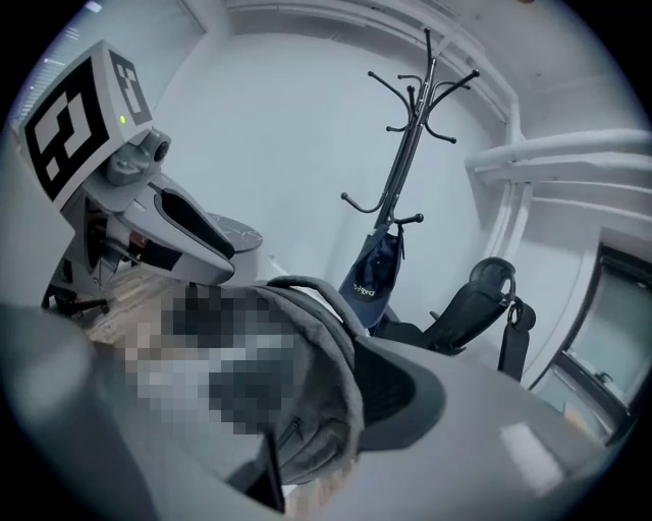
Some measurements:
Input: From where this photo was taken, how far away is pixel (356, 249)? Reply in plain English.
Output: Pixel (356, 249) is at a depth of 1238 millimeters.
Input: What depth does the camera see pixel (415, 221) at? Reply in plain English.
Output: By my estimate, pixel (415, 221) is 326 millimeters from the camera.
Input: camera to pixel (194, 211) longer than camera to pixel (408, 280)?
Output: No
